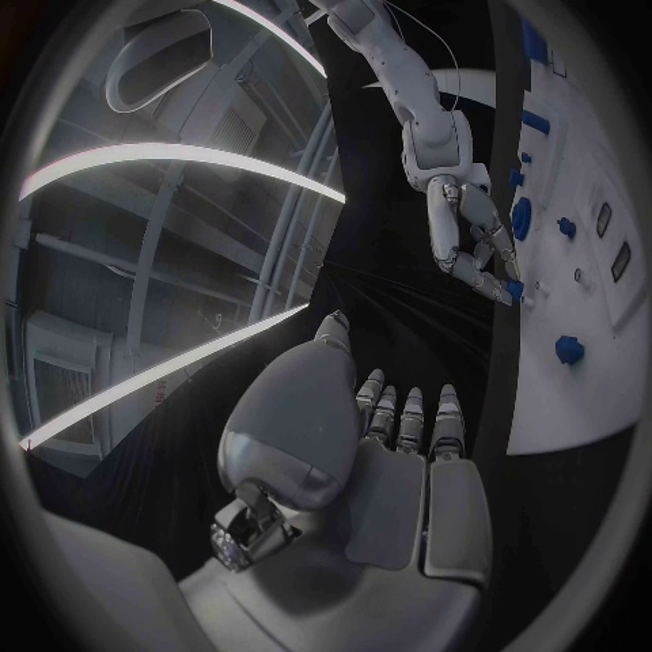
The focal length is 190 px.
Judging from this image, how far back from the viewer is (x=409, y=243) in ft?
3.760

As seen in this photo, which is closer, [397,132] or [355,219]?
[397,132]

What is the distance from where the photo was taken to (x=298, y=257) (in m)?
2.831

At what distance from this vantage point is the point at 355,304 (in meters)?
1.102

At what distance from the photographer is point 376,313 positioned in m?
1.010

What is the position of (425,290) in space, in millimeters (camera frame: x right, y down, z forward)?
(561, -171, 1000)

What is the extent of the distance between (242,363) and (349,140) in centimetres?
143.0

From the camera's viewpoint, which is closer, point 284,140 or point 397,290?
point 397,290

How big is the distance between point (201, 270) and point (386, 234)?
196.7cm

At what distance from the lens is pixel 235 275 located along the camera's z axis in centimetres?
219.5

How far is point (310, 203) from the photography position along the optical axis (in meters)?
2.896

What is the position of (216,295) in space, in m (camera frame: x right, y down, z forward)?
(-1.397, -0.309, 2.055)

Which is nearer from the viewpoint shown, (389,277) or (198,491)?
(198,491)

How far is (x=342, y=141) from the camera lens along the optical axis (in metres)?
1.175

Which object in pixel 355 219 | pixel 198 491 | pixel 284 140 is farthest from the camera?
pixel 284 140

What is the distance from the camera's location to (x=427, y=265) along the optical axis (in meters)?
1.041

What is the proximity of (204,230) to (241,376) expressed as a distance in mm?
1548

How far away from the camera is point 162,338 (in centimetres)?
168.6

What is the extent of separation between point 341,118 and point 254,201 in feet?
5.250

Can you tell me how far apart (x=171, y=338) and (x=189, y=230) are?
1.070 metres

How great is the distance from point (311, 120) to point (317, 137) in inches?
14.64

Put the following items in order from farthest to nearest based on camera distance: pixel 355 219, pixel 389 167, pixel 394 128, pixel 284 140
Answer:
pixel 284 140, pixel 355 219, pixel 389 167, pixel 394 128

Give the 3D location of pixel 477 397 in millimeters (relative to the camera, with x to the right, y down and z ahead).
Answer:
(592, 227, 589)
